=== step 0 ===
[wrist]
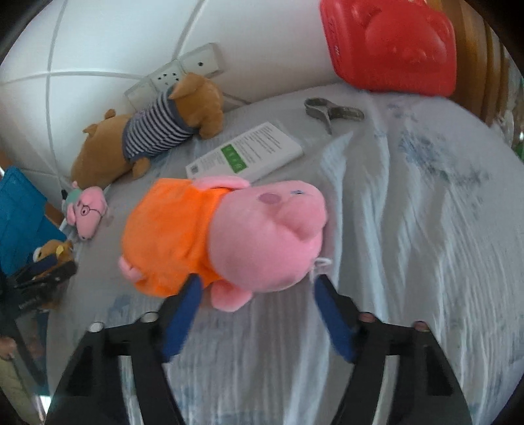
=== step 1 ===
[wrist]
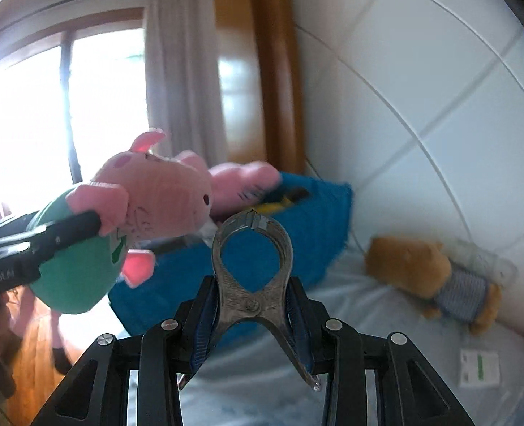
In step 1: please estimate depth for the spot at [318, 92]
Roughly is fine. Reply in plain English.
The photo places the spot at [318, 92] at a depth of 732 mm.
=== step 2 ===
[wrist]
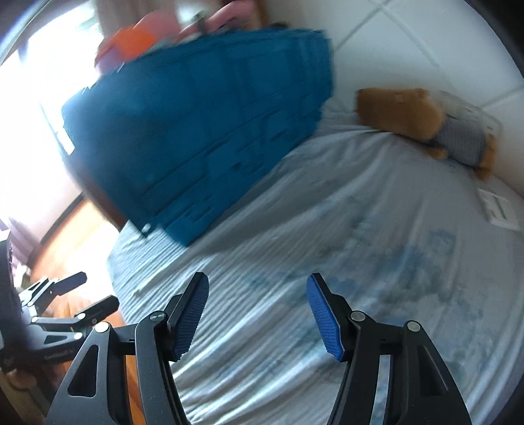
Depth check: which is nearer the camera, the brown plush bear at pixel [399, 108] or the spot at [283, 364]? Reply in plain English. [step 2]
Of the spot at [283, 364] and the brown plush bear at pixel [399, 108], the one nearer the lens is the spot at [283, 364].
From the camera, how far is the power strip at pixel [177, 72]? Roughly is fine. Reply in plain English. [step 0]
The distance between the lens and the power strip at pixel [177, 72] is 342 mm.
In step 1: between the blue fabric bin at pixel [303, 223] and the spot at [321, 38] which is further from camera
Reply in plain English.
Checking the blue fabric bin at pixel [303, 223] against the spot at [321, 38], the farther from the camera turns out to be the spot at [321, 38].
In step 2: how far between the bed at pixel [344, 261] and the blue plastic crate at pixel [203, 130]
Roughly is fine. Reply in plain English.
The segment joining the bed at pixel [344, 261] and the blue plastic crate at pixel [203, 130] has a length of 254 mm.
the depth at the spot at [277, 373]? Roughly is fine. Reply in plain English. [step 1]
The distance from the camera to the spot at [277, 373] comes out to 377 mm.
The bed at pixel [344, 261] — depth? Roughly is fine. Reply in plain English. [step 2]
The camera is separated from the bed at pixel [344, 261] by 265 mm.
